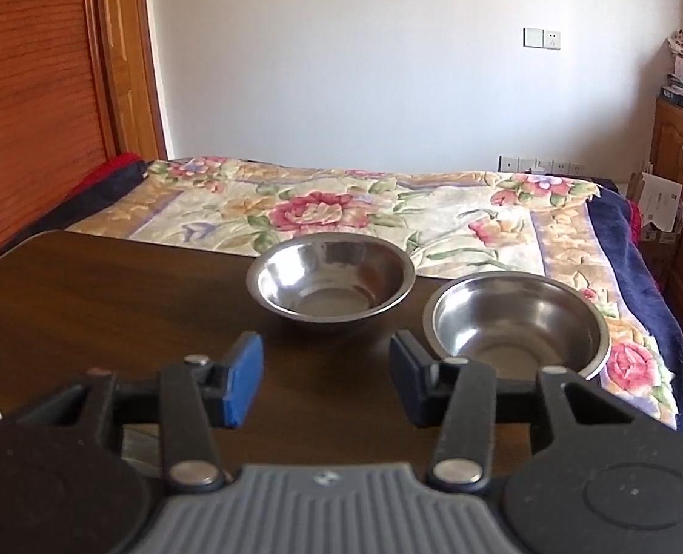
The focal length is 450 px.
Comparing how far point [135, 82] and point [520, 60] are from the camera, the farther is point [135, 82].
Measured from the camera, point [642, 140] is 1.66 m away.
Between point [462, 269] and point [662, 255], the one that lies farther from the camera is point [662, 255].
The straight-line distance between point [520, 60] and point [135, 82] is 1.87 m.
From the lens, point [211, 91] is about 2.11 m away.
Between point [301, 382] and point [211, 91], the distance is 2.18 m.
The depth of point [301, 382] is 0.30 m.
